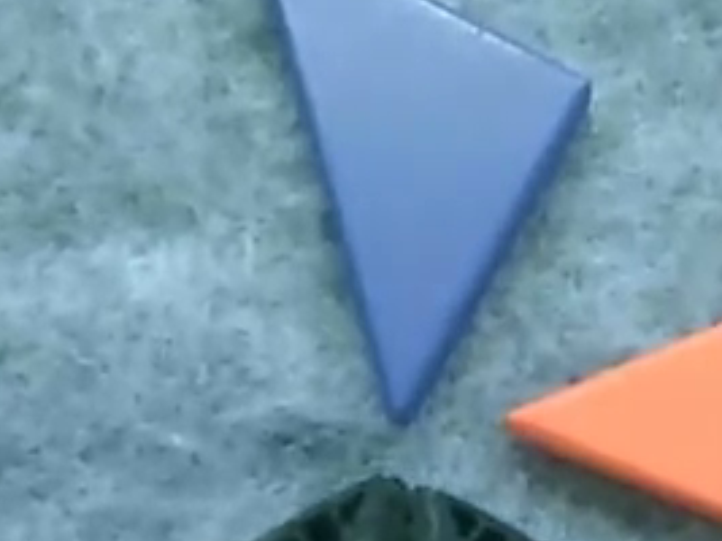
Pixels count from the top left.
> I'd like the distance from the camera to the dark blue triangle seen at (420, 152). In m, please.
0.149 m.
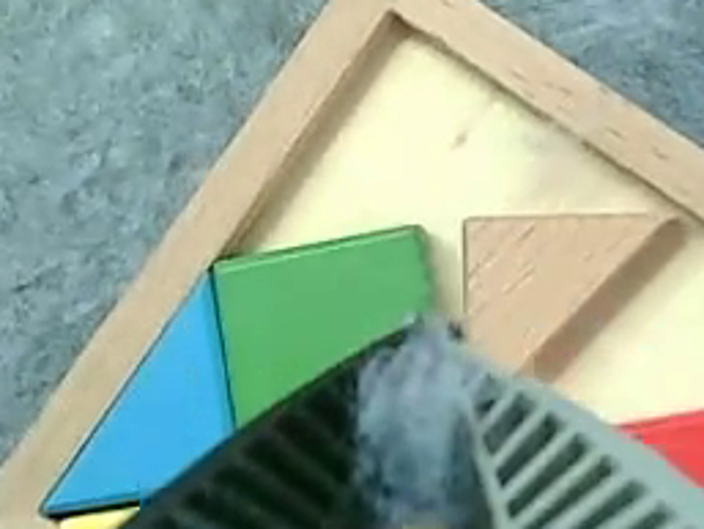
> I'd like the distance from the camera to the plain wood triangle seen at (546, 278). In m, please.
0.200 m.
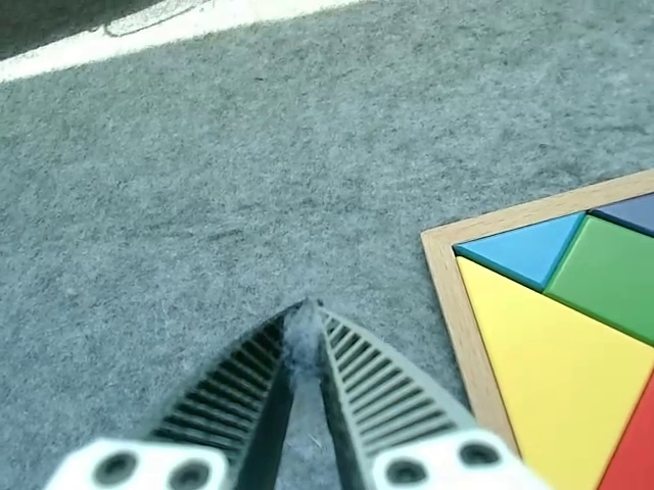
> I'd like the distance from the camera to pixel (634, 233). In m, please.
0.160 m.
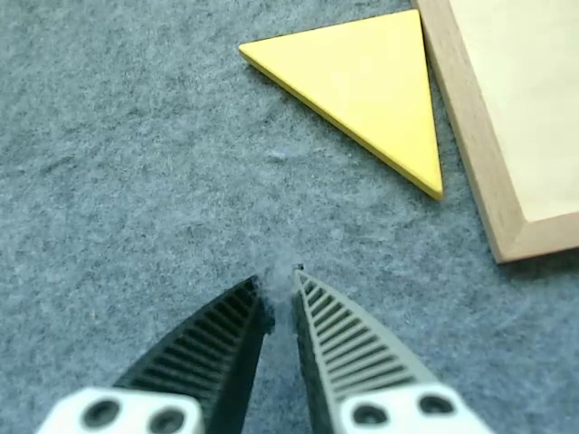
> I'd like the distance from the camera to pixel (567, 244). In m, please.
0.122 m.
